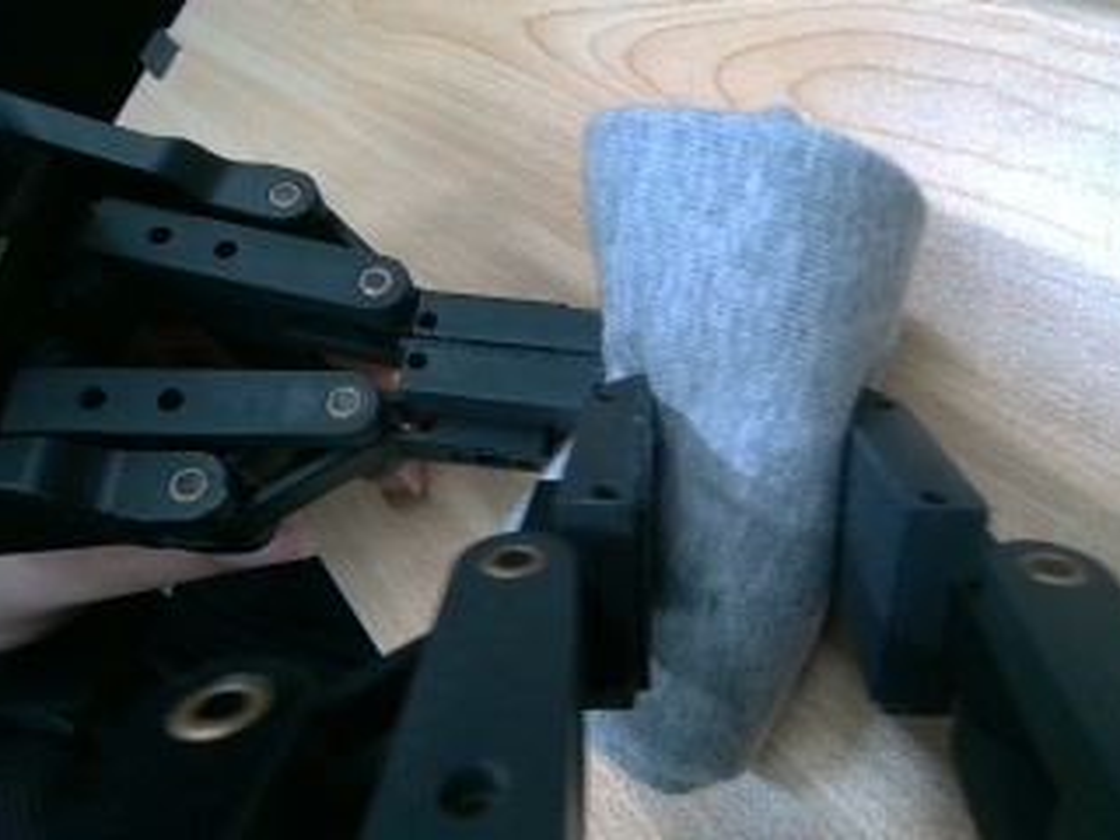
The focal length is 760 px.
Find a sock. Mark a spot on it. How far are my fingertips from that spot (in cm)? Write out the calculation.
Where the fingertips would meet: at (734, 464), depth: about 11.2 cm
Sock: at (757, 299), depth: about 7.5 cm
Ahead = object depth - fingertip depth = 7.5 - 11.2 = -3.7 cm
Right of the fingertips: about -0.1 cm
Down from the fingertips: about -1.8 cm
Straight-line distance = sqrt(ahead^2 + right^2 + down^2) = sqrt((-3.7)^2 + (-0.1)^2 + (-1.8)^2) = 4.1 cm
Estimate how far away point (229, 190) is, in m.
0.12
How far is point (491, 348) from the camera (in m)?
0.11
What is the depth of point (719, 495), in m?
0.08
